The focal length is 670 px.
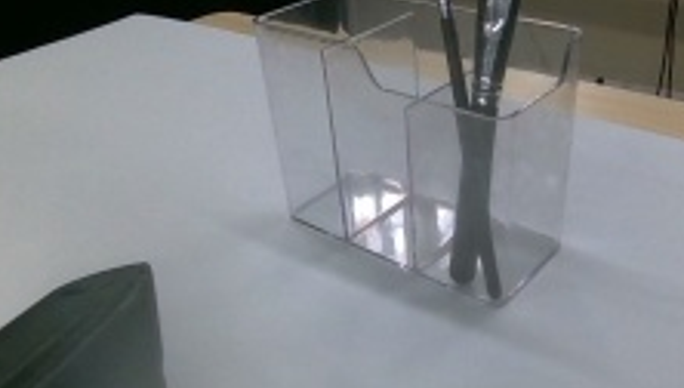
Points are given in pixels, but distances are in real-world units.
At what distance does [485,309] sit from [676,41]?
1320 mm

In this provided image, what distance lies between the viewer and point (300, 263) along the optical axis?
31.1 centimetres

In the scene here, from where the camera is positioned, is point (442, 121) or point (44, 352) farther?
point (442, 121)

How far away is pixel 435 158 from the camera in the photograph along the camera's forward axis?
0.827 ft

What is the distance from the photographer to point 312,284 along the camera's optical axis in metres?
0.297

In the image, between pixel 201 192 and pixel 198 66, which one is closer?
pixel 201 192

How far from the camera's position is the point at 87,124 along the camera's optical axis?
1.546 ft

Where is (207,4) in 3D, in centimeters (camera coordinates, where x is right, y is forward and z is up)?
(-21.7, 116.3, 31.1)

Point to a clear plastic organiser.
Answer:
(362,121)

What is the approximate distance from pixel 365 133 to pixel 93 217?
0.170 metres

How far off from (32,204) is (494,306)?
0.259 meters

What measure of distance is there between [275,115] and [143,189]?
11.4cm

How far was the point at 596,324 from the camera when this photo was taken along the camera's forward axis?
253 mm

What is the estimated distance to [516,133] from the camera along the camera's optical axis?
232 mm

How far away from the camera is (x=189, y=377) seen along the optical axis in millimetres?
257

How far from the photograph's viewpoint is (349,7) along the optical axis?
1.065ft

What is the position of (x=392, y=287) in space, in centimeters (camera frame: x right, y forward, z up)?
(2.2, 28.8, -4.1)

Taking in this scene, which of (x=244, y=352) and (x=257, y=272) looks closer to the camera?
(x=244, y=352)
